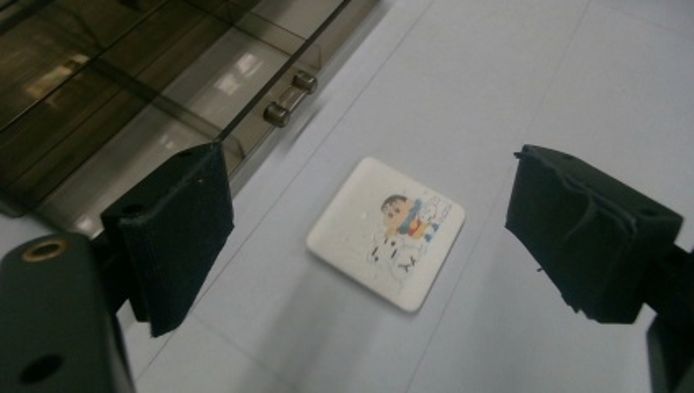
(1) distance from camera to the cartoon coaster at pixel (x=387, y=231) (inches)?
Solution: 6.5
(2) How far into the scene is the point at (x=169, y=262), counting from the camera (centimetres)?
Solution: 7.1
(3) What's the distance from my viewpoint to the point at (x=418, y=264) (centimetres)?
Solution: 15.9
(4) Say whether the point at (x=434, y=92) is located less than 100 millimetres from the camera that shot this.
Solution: no
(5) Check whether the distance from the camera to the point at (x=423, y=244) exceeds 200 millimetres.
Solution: no
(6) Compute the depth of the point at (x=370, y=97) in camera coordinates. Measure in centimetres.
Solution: 20.2
